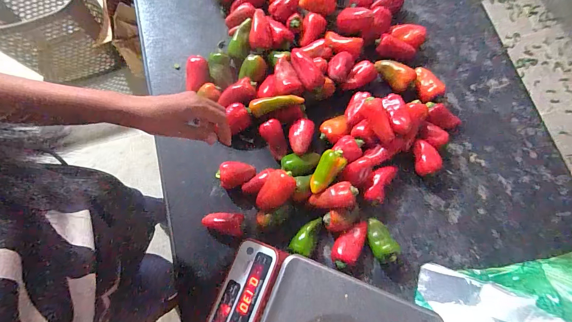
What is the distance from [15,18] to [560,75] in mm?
2244

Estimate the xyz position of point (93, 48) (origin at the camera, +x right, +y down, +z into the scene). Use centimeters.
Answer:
(-75.8, -44.4, 121.2)

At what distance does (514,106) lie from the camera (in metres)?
0.60

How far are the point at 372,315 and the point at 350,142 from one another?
273 millimetres

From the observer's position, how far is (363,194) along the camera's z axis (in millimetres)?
537

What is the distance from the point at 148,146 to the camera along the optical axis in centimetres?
132.3

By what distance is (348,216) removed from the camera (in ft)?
1.74

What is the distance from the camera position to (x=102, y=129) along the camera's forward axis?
4.234 feet

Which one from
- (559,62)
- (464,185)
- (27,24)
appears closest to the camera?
(464,185)

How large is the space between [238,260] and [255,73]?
14.20 inches

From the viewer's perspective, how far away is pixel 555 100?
1380 millimetres

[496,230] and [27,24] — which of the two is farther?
[27,24]

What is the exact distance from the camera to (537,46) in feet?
4.73

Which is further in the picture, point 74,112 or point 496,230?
point 496,230

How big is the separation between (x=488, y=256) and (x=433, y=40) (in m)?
0.44

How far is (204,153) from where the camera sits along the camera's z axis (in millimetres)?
573

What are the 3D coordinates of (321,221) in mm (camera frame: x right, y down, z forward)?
(61, 104, 527)

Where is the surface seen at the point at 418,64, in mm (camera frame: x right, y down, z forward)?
(275, -200, 638)

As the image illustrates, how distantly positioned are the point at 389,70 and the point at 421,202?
0.26 meters

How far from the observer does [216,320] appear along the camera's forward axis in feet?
1.53

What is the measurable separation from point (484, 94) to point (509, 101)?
0.05 meters

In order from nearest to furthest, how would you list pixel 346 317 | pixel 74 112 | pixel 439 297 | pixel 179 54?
pixel 74 112, pixel 346 317, pixel 439 297, pixel 179 54

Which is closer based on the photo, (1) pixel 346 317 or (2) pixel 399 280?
(1) pixel 346 317
